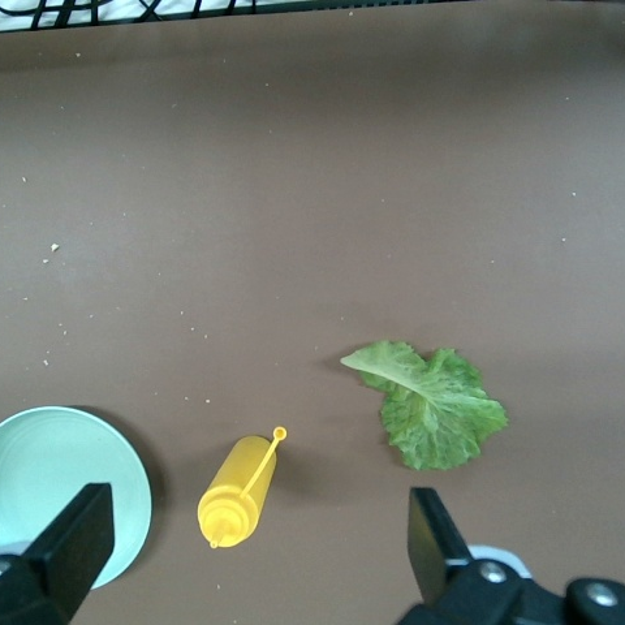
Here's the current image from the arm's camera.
Q: If this image were spun half a turn, would the gripper appear left of the leaf?
A: no
Q: If the yellow bottle seen at (x=231, y=507) is struck on the side facing away from the leaf, which way does it get knocked from the camera's view, right or left?
A: right
Q: Using the usual image convention with the origin at the top-left corner, which has a greater row index: the yellow bottle seen at (x=231, y=507) or the leaf?
A: the yellow bottle
